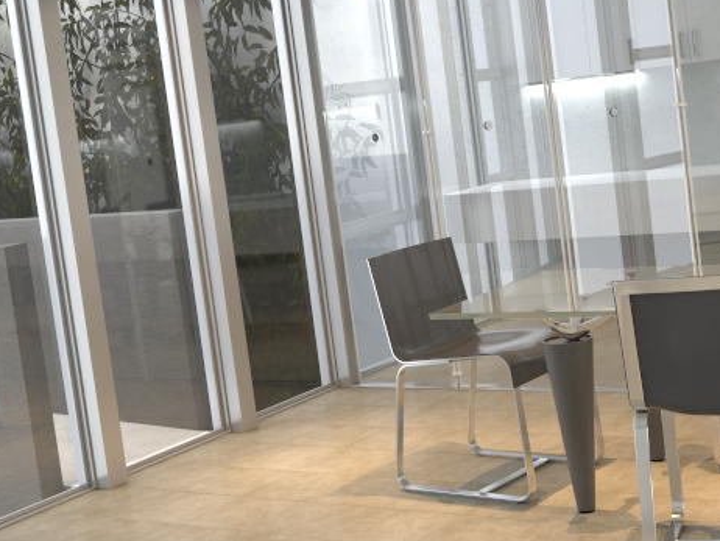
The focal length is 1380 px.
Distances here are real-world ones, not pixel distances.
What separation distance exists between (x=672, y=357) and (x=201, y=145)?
317cm

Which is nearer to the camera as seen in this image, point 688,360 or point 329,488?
point 688,360

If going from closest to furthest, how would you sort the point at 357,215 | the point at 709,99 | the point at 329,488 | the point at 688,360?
the point at 688,360 → the point at 329,488 → the point at 709,99 → the point at 357,215

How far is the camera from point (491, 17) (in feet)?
21.8

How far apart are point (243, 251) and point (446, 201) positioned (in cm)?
105

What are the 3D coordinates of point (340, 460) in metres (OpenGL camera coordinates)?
(-0.08, -0.82, -6.00)

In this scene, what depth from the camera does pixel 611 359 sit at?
21.7 ft

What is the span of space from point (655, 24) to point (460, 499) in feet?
7.73

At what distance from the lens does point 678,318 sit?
396 cm

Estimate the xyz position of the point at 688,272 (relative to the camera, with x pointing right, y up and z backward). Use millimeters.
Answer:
(1223, -5, -5173)

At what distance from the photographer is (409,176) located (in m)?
7.03

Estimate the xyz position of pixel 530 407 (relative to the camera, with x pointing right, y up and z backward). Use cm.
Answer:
(80, -64, -652)

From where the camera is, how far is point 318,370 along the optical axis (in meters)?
7.44

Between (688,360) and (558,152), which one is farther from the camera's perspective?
(558,152)

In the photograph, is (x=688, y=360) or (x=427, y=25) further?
(x=427, y=25)

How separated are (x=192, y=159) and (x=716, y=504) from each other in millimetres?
3035

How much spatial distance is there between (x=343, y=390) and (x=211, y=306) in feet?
3.50

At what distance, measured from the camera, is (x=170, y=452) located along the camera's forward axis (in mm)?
6479

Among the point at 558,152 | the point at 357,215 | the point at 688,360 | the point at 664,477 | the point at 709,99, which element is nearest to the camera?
the point at 688,360

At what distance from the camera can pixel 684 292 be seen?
393 cm

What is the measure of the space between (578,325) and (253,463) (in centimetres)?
195

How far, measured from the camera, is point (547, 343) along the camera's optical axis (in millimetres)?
4778

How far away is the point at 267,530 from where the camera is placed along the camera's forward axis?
514cm
